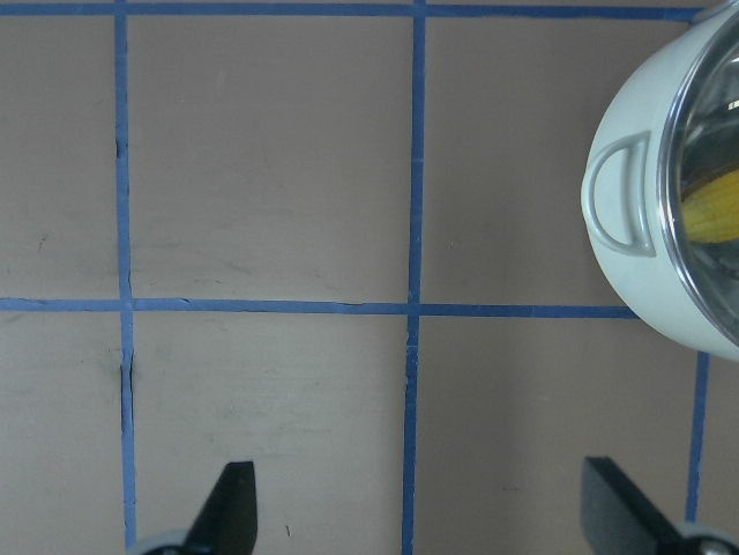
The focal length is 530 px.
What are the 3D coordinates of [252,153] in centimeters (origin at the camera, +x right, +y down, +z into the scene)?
(-9.8, -9.9, 42.9)

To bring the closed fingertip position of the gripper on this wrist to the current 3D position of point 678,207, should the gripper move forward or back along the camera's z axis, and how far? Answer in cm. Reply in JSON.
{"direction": "forward", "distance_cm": 13.6}

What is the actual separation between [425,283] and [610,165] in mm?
165

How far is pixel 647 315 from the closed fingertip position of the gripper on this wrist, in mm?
261

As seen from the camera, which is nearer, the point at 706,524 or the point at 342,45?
the point at 342,45

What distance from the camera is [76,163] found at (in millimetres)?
432

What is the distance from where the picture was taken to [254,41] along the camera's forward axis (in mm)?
422

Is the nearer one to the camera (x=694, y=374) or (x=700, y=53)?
(x=700, y=53)

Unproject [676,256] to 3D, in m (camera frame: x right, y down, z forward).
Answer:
(0.169, -0.012, 0.300)

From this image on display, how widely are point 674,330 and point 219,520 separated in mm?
321

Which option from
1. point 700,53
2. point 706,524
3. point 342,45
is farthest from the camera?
point 706,524

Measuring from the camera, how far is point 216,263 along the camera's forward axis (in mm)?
437

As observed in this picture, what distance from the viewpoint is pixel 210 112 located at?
427 millimetres

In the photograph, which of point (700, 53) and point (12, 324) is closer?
point (700, 53)

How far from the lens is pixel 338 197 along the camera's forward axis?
1.412 feet

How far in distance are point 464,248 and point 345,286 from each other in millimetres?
101

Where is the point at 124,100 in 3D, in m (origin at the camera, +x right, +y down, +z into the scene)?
(-0.201, -0.141, 0.427)

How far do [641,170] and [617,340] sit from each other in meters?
0.176

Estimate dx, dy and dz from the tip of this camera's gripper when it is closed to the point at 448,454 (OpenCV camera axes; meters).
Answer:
(0.050, 0.091, 0.287)

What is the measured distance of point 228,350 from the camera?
44.3 cm

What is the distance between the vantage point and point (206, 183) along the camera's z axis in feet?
1.416

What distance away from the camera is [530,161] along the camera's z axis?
426 mm

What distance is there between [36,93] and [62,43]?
45 mm

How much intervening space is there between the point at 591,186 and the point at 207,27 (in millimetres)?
315

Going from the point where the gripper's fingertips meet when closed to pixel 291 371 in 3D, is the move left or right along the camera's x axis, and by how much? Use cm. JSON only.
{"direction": "left", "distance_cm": 8.1}

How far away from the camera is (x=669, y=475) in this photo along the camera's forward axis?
0.445m

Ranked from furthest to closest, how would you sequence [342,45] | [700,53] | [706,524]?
1. [706,524]
2. [342,45]
3. [700,53]
